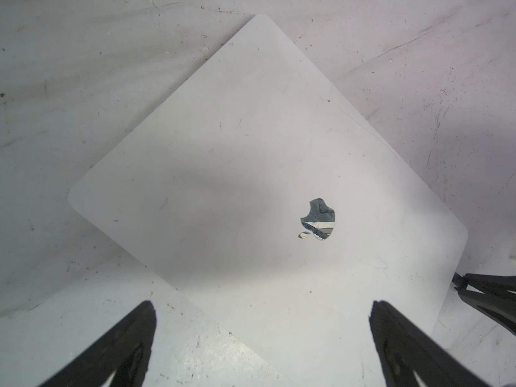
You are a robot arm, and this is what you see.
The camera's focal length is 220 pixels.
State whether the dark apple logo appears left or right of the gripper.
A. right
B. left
A
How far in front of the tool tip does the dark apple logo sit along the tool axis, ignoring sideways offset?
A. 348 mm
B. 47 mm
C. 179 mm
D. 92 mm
D
